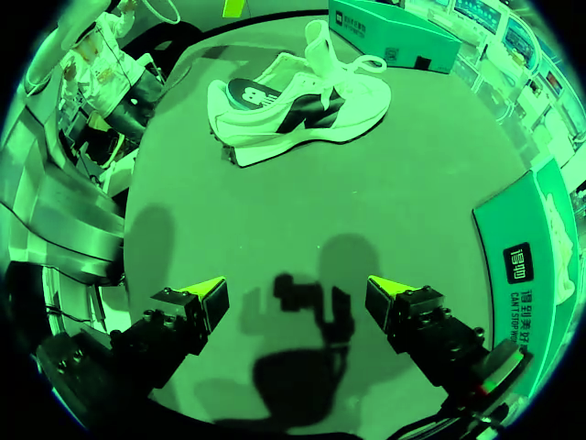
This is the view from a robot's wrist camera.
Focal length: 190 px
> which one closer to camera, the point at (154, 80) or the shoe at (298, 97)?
the shoe at (298, 97)
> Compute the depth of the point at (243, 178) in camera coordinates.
273 mm
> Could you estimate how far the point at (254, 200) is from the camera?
260 mm
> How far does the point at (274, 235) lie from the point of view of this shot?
241 mm
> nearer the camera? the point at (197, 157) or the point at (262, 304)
the point at (262, 304)
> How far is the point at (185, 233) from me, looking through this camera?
252 mm
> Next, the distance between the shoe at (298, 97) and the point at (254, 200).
145 mm
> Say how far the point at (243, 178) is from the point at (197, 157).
109 mm
